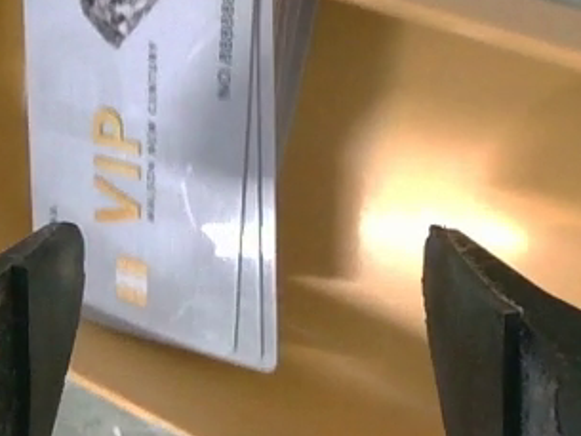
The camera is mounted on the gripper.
**Looking at this photo, what's the depth of point (x=130, y=383)? In inches, please.**
Around 7.2 inches.

**How far is point (x=574, y=29) from me, looking through this camera? In inches, please.**
Around 5.0 inches.

**Please tell me the depth of point (x=29, y=63) as seen from the camera. In inches, please.**
Around 6.8 inches.

**Guess how far point (x=20, y=379) is from the lens. In inches, please.**
Around 4.6 inches.

**What's the distance to point (x=399, y=136) from the camera position? In inches, please.**
Around 6.9 inches.

**Estimate how far from the lens point (x=408, y=77) is. In inches, please.**
Around 6.6 inches.

